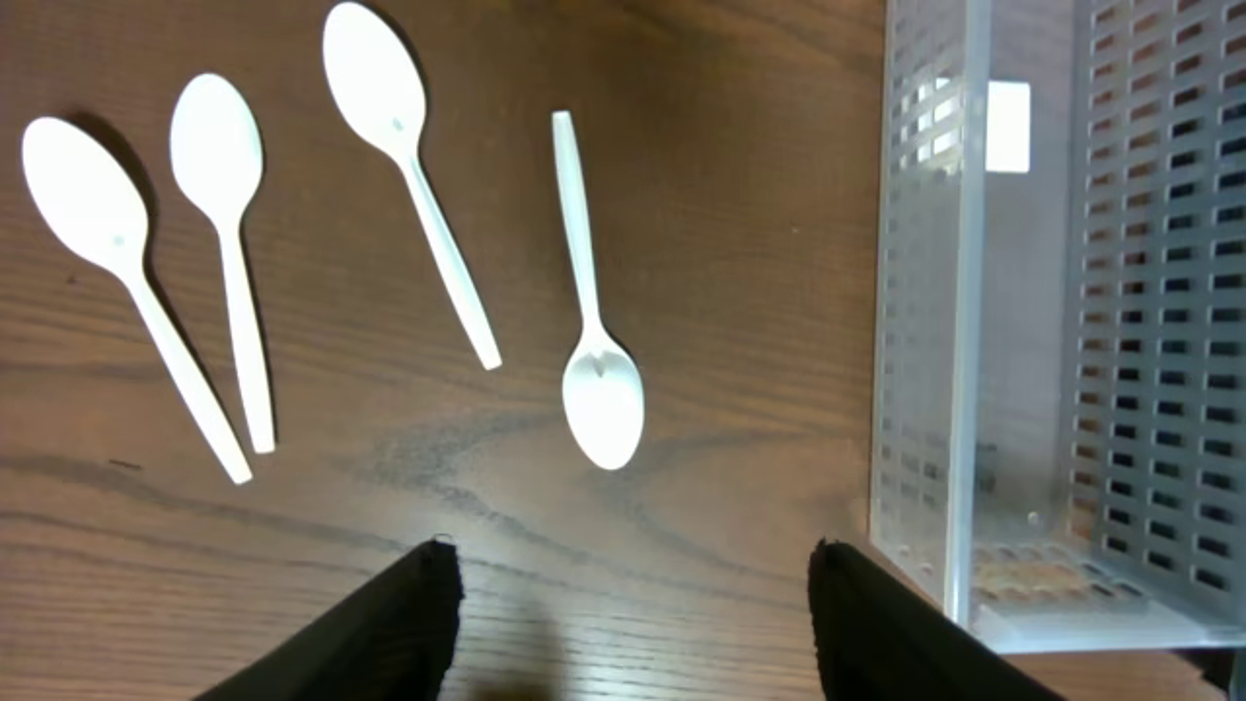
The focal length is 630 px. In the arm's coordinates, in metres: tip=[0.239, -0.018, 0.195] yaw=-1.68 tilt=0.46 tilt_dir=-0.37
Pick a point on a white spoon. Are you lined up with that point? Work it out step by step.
White spoon: pixel (604, 392)
Going straight down, the gripper lands at: (568, 416)
Error right in the image ≈ 0.016 m
Error up in the image ≈ 0.012 m
Image right, in the arm's axes = (cos(yaw), sin(yaw)) = (cos(-1.68), sin(-1.68)) = (-0.109, -0.994)
Image up, in the arm's axes = (-sin(yaw), cos(yaw)) = (0.994, -0.109)
Move = error right · image right + error up · image up = 0.016 · (-0.109, -0.994) + 0.012 · (0.994, -0.109) = (0.010, -0.017) m
New position = tip + move = (0.239, -0.018) + (0.010, -0.017) = (0.249, -0.035) m
Distance to move = √(0.010² + (-0.017)²) = 0.01972 m
Lined up (within 0.02 m)? 0.01972 < 0.02, so yes
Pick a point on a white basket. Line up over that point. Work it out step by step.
White basket: pixel (1058, 509)
Going straight down, the gripper lands at: (568, 416)
Error right in the image ≈ 0.253 m
Error up in the image ≈ -0.048 m
Image right, in the arm's axes = (cos(yaw), sin(yaw)) = (cos(-1.68), sin(-1.68)) = (-0.109, -0.994)
Image up, in the arm's axes = (-sin(yaw), cos(yaw)) = (0.994, -0.109)
Move = error right · image right + error up · image up = 0.253 · (-0.109, -0.994) + (-0.048) · (0.994, -0.109) = (-0.075, -0.246) m
New position = tip + move = (0.239, -0.018) + (-0.075, -0.246) = (0.164, -0.264) m
Distance to move = √((-0.075)² + (-0.246)²) = 0.257 m
Already lined up (within 0.02 m)? 0.257 ≥ 0.02, so no
